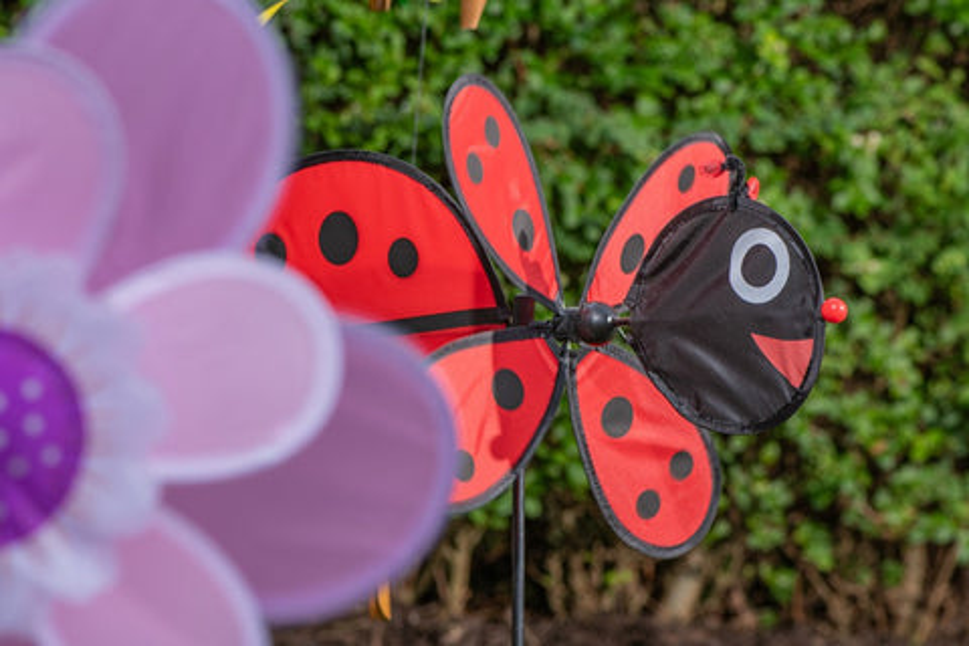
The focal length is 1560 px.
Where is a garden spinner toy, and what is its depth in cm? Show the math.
Pixel: (640, 283)
Edge pixels: (285, 190), (798, 404)
Size in the image = sqrt((798 - 285)^2 + (404 - 190)^2) = 556 px
Actual size: about 39.2 cm
Distance = focal length * actual size / size in the image = 1560 * 39.2 / 556 = 110.0 cm
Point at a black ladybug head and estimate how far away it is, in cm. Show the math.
Pixel: (729, 315)
Edge pixels: (715, 198), (745, 431)
Size in the image = sqrt((745 - 715)^2 + (431 - 198)^2) = 235 px
Actual size: about 15.3 cm
Distance = focal length * actual size / size in the image = 1560 * 15.3 / 235 = 101.6 cm
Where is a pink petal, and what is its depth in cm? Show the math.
Pixel: (342, 491)
Edge pixels: (255, 590), (435, 386)
Size in the image = sqrt((435 - 255)^2 + (590 - 386)^2) = 272 px
Actual size: about 12.4 cm
Distance = focal length * actual size / size in the image = 1560 * 12.4 / 272 = 71.1 cm
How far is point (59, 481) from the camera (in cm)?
68.4
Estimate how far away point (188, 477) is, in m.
0.700
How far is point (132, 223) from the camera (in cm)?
70.9
